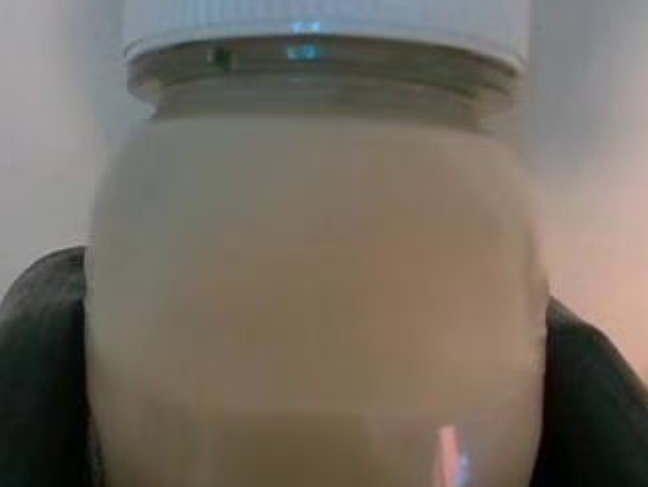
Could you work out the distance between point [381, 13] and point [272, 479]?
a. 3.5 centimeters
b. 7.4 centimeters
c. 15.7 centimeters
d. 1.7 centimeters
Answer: a
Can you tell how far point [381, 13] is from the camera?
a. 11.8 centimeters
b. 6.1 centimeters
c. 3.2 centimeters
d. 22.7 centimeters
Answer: b
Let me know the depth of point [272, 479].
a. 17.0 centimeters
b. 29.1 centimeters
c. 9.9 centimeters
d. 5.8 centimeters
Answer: d
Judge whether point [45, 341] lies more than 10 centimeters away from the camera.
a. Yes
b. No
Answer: b
